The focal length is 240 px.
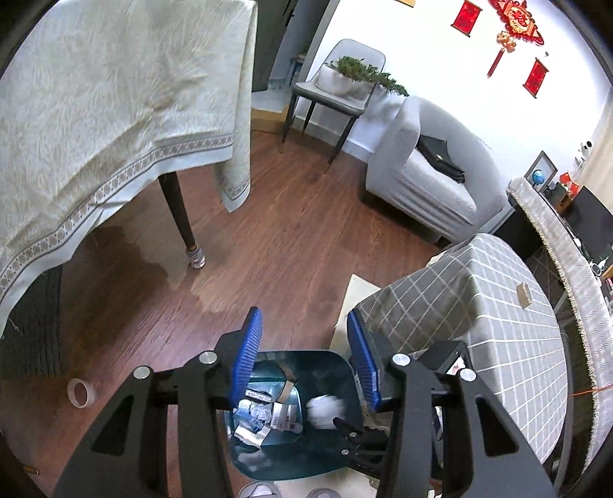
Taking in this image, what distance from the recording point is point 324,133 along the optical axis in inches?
63.15

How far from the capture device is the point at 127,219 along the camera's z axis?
2.337ft

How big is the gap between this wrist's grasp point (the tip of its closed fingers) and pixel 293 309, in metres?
0.626

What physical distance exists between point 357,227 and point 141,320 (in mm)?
971

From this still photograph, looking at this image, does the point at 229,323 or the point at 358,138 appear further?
the point at 358,138

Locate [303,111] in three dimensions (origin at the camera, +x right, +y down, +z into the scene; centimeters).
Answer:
(-0.7, -106.3, 153.2)

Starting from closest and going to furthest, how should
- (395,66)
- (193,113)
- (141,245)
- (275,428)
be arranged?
1. (193,113)
2. (275,428)
3. (141,245)
4. (395,66)

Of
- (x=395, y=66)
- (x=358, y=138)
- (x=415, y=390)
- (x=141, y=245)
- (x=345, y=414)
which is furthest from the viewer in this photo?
(x=358, y=138)

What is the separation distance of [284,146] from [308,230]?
0.725 meters

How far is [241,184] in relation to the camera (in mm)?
465

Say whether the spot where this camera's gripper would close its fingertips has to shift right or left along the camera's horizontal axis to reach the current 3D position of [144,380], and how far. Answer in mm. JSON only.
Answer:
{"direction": "left", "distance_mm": 54}

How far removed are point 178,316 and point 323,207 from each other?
80.7cm

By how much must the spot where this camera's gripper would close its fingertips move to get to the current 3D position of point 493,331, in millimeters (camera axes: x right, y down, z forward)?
(231, 60, 76)

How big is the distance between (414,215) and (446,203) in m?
0.189

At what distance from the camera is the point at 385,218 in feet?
4.097

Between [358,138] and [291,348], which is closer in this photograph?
[291,348]

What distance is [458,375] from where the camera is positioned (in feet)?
0.214

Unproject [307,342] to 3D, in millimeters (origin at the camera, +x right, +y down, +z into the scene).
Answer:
(8, 271, 682)

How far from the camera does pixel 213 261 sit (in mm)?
748

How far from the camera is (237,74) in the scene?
0.892 feet

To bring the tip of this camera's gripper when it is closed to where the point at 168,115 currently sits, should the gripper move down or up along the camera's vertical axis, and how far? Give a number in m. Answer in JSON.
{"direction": "up", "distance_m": 0.219}

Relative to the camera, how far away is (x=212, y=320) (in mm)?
628

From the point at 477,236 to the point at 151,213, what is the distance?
1020mm

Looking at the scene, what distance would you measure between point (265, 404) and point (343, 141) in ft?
4.093

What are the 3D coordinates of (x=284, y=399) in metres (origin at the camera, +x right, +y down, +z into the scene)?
(-0.054, 0.384, 0.535)

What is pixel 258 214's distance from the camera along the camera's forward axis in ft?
3.102

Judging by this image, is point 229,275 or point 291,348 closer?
point 291,348
